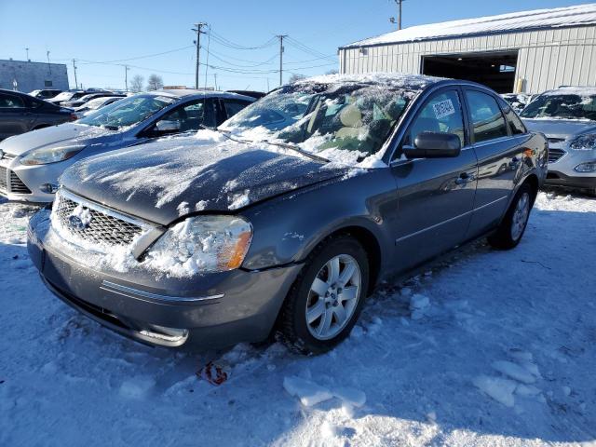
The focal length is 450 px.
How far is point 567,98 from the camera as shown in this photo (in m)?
8.21

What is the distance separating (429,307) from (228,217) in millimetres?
1794

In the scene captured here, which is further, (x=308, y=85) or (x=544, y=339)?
(x=308, y=85)

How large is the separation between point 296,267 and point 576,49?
20.4m

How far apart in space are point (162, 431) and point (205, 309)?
1.84ft

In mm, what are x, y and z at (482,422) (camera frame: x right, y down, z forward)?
(867, 933, 2123)

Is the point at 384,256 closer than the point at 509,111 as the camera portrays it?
Yes

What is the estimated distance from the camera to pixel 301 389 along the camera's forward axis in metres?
2.26

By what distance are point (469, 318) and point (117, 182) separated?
2.39 m

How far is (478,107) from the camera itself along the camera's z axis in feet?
12.4

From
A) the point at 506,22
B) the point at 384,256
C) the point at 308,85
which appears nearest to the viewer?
the point at 384,256

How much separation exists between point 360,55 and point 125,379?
24929 millimetres

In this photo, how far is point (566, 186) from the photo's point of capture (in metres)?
7.06

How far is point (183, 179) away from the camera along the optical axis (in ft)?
7.91

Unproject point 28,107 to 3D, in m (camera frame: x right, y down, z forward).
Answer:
(-5.48, -2.36, 9.20)

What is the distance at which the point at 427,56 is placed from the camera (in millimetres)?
22938

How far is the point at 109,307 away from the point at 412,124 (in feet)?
7.01

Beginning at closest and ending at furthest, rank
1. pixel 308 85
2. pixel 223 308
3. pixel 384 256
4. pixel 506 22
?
pixel 223 308 → pixel 384 256 → pixel 308 85 → pixel 506 22

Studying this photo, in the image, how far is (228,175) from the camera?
96.3 inches

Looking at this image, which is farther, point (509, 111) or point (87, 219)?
point (509, 111)

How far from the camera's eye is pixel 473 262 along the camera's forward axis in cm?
419

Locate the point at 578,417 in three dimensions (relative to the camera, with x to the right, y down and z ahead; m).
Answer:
(1.36, 0.94, 2.19)

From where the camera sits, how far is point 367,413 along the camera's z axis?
7.00 ft
